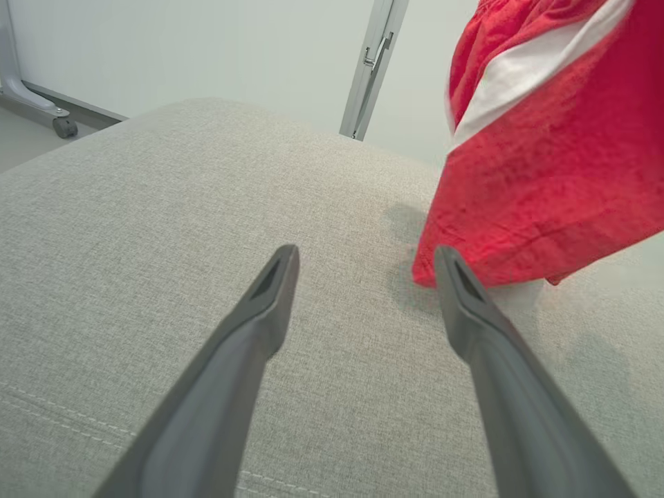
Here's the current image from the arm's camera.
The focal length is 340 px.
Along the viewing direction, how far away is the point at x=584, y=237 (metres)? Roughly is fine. Estimated at 0.19 metres.
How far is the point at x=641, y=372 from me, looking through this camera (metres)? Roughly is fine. It's about 0.26 metres away.
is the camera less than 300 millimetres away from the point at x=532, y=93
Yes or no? Yes.
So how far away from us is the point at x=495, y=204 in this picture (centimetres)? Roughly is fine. It's 20 centimetres away.
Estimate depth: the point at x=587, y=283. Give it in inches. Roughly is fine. Depth: 13 inches.
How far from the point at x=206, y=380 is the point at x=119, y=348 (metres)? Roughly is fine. The distance is about 0.18 metres.
